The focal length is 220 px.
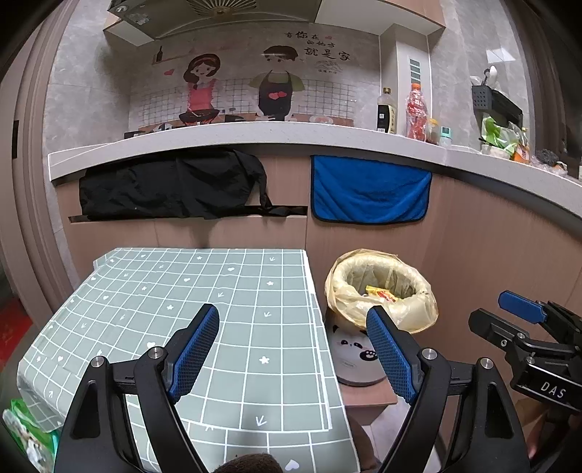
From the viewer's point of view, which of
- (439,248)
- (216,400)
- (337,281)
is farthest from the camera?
(439,248)

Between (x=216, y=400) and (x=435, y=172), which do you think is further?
(x=435, y=172)

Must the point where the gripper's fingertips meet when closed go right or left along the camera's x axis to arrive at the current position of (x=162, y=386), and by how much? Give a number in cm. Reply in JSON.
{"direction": "left", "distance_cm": 4.3}

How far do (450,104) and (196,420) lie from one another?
1.233 meters

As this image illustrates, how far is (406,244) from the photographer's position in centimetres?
63.6

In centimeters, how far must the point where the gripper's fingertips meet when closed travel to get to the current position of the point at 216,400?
21.1

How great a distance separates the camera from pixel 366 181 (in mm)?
541

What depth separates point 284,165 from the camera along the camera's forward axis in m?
0.525

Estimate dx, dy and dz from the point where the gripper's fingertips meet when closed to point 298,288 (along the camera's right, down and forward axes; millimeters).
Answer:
(13, 54, 328)

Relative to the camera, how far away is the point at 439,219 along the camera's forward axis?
585 millimetres

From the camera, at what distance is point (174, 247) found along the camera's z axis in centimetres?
59.8

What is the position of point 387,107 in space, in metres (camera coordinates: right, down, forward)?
(0.396, -0.576, 0.740)

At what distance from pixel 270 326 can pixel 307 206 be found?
0.331 m

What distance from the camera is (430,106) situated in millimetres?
765

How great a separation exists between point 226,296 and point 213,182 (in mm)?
284

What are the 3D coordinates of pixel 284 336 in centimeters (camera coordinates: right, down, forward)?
(-1.1, 14.5, 34.1)

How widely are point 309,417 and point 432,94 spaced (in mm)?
1255

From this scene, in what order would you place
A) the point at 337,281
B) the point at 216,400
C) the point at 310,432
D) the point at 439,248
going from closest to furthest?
the point at 310,432, the point at 216,400, the point at 337,281, the point at 439,248

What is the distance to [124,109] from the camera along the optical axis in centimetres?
78.8

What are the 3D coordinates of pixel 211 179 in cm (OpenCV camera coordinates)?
(-20.3, -16.5, 51.8)

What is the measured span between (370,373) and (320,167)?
1.736 feet

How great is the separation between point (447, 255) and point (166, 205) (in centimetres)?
81.3

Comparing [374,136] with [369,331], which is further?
[374,136]

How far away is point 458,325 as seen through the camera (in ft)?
1.542

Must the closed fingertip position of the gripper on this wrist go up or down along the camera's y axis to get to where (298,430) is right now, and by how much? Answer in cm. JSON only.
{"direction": "down", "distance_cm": 18.1}

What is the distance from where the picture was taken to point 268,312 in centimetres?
39.0

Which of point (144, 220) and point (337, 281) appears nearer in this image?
point (337, 281)
